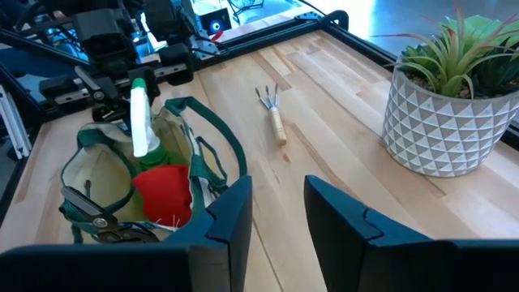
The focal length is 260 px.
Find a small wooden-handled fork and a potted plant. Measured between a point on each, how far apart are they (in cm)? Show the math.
Small wooden-handled fork: pixel (271, 104), depth: about 50.3 cm
Potted plant: pixel (452, 102), depth: about 26.0 cm
Difference in the image plane: about 17.3 cm
Depth difference = 50.3 - 26.0 = 24.3 cm
Distance = sqrt(difference in the image plane^2 + depth difference^2) = sqrt(17.3^2 + 24.3^2) = 29.8 cm
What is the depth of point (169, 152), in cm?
28.1
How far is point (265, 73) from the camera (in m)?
0.588
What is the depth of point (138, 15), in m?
0.414
